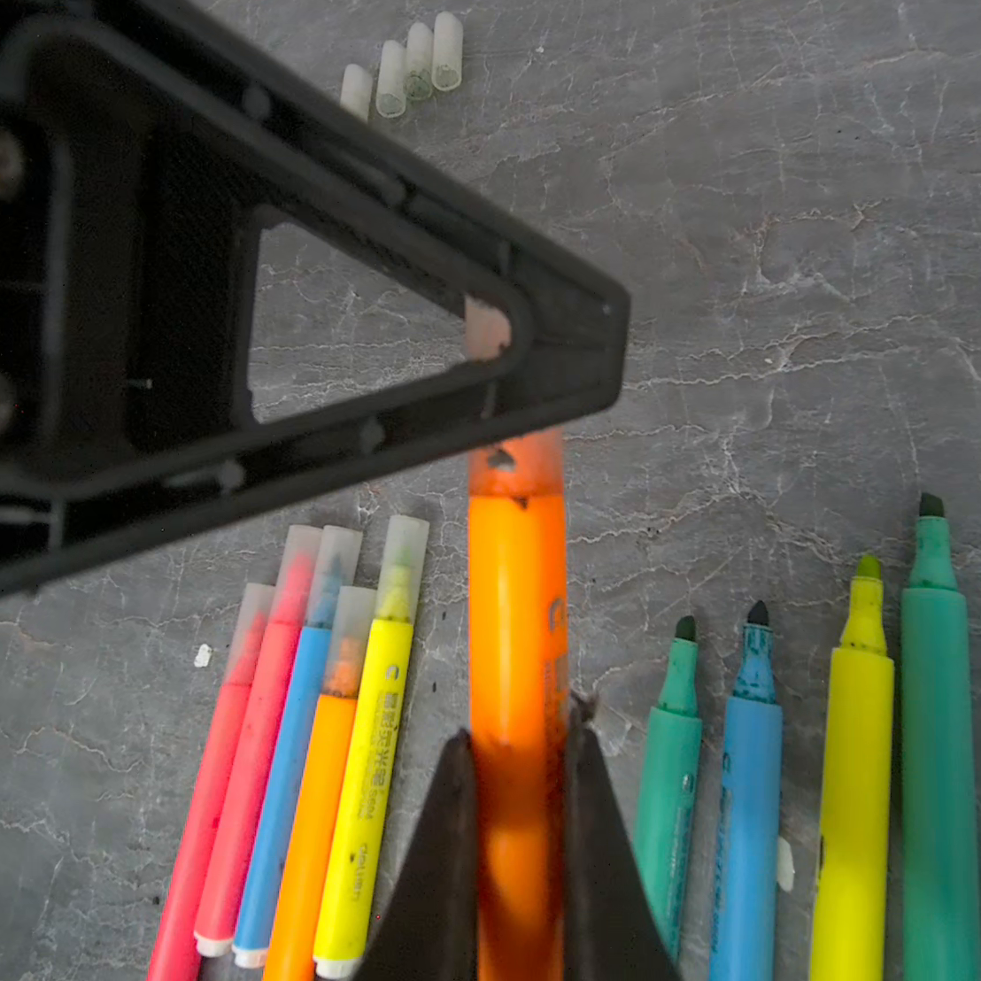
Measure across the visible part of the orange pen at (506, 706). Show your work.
True size ≈ 1.3 cm
Edges: (470, 707), (567, 706)
Size in the image = sqrt((567 - 470)^2 + (707 - 706)^2) = 97 px
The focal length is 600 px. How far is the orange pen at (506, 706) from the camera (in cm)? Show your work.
Distance = focal length * true size / size in the image = 600 * 1.3 / 97 = 8.0 cm
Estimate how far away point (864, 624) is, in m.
0.166
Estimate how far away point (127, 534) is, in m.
0.061
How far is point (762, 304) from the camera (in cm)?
21.7
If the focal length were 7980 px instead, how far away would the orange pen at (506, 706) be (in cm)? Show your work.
Distance = focal length * true size / size in the image = 7980 * 1.3 / 97 = 106.9 cm
